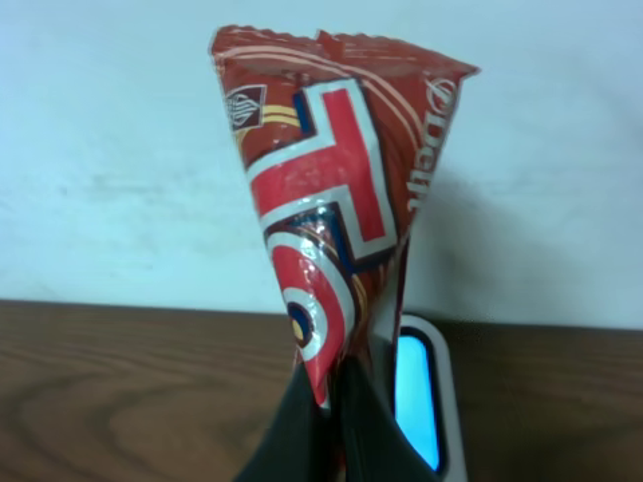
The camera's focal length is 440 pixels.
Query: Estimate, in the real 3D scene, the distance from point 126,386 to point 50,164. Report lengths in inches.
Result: About 7.3 in
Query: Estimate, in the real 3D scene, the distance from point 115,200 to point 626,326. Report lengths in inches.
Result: About 15.4 in
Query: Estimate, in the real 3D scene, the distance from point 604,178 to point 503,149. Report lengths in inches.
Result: About 2.2 in
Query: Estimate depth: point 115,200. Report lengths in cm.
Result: About 31.2 cm
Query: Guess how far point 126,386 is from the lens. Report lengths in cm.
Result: About 35.7 cm
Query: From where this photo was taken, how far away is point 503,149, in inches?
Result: About 8.9 in
